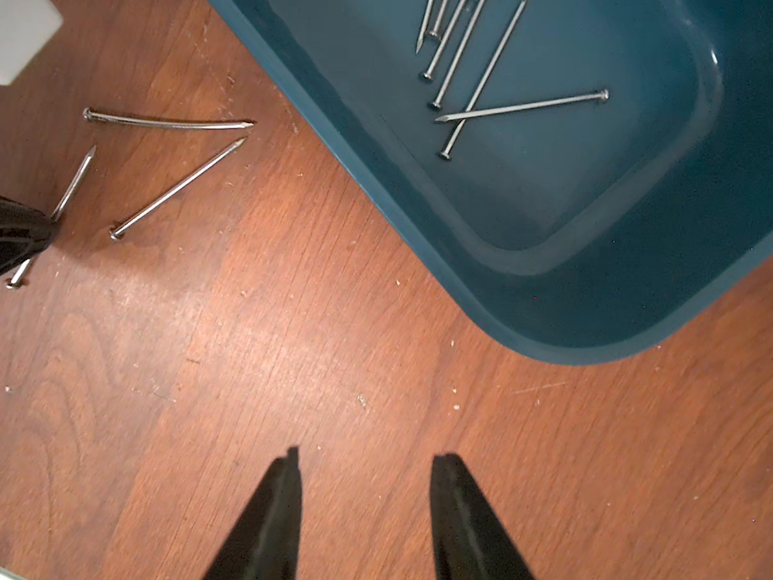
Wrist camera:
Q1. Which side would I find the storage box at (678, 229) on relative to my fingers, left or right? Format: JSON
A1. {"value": "right"}

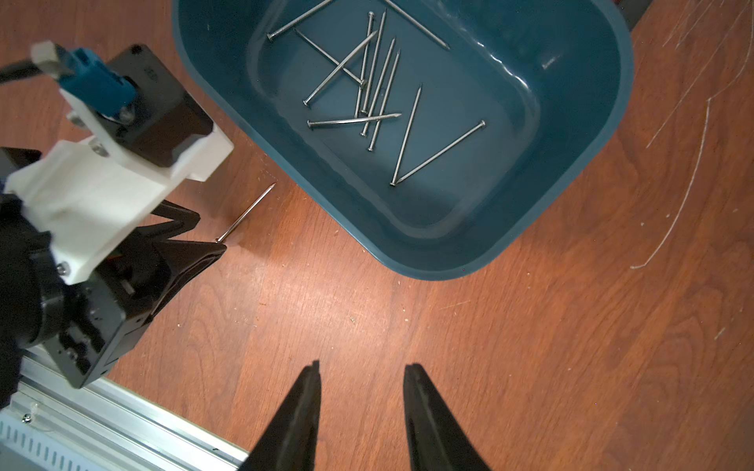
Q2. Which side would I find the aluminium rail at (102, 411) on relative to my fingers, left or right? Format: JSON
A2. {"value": "left"}

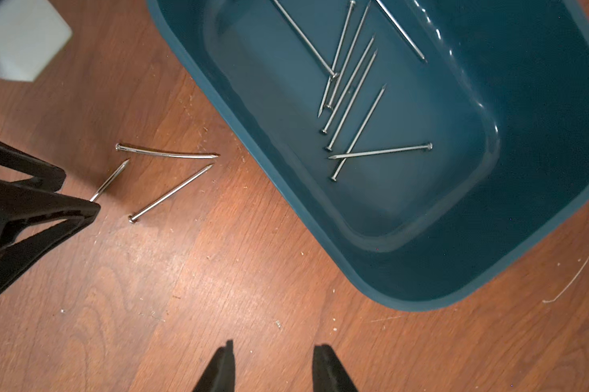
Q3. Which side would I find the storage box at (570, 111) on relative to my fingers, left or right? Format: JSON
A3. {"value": "right"}

